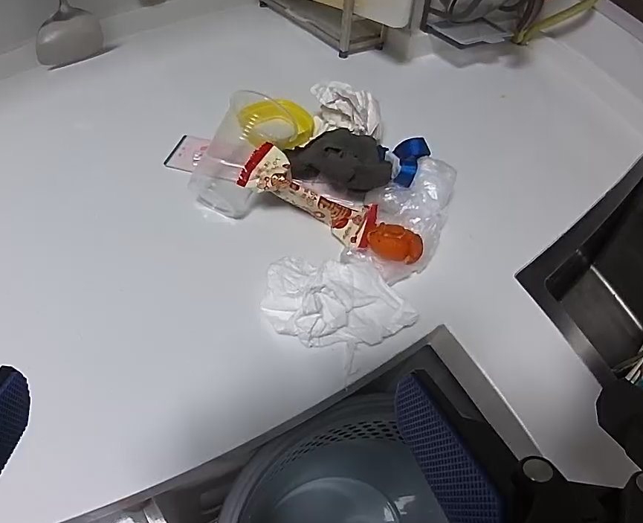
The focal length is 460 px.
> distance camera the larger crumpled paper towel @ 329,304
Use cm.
It's roughly 33.6 cm from the lens.
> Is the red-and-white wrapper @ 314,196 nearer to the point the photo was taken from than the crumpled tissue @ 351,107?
Yes.
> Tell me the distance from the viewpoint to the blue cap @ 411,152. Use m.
The depth is 0.389 m.
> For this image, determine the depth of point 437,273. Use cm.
Roughly 38.9 cm.
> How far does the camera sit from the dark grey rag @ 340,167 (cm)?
Roughly 37.3 cm.
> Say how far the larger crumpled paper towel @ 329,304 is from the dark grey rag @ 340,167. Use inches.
About 4.5 in apart.
